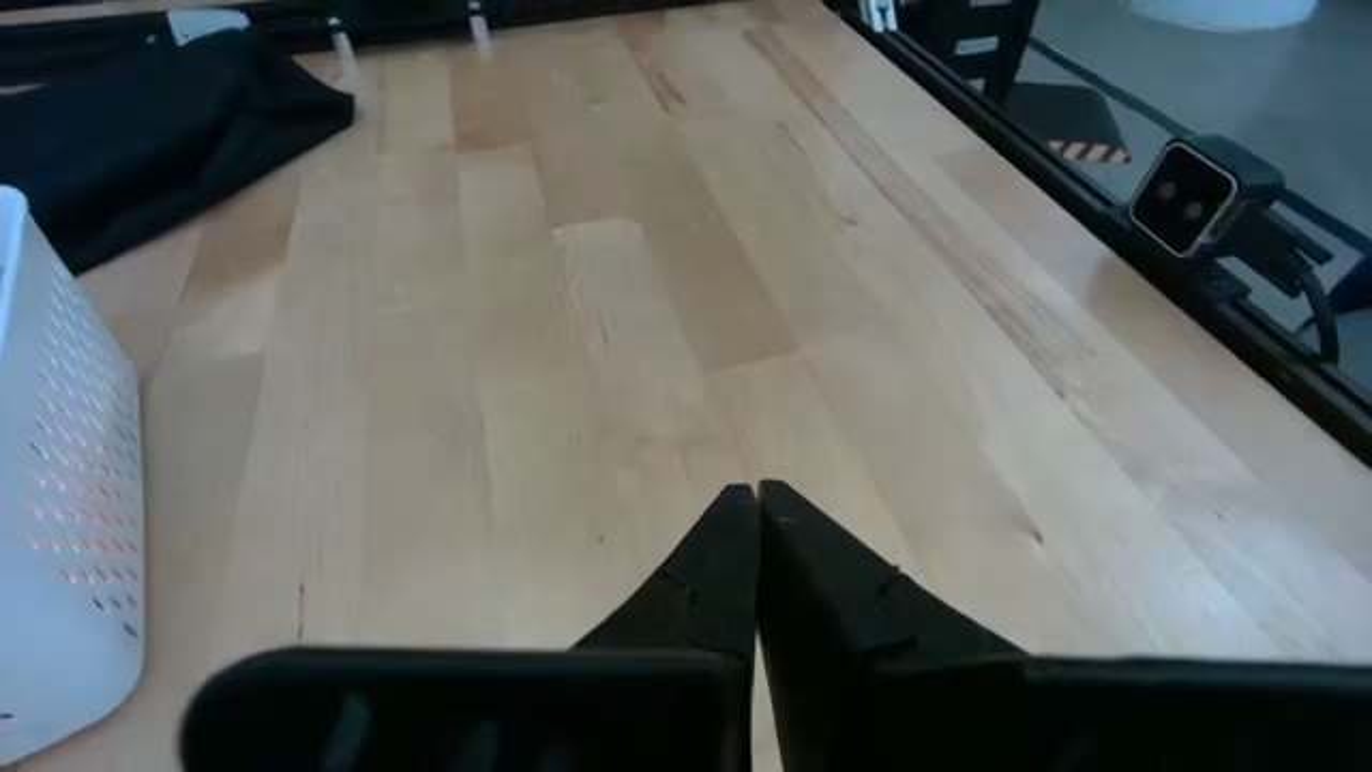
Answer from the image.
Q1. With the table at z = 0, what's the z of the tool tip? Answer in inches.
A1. Roughly 4.9 in

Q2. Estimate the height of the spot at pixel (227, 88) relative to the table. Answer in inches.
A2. Roughly 1.4 in

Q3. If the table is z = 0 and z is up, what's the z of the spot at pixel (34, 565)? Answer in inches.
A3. Roughly 2.5 in

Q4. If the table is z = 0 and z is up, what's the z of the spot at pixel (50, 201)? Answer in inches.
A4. Roughly 1.0 in

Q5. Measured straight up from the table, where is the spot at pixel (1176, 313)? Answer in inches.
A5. Roughly 0.0 in

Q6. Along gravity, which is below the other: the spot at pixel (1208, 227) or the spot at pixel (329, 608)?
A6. The spot at pixel (329, 608)

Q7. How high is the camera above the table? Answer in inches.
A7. Roughly 8.6 in

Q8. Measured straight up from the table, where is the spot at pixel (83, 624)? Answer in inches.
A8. Roughly 1.6 in

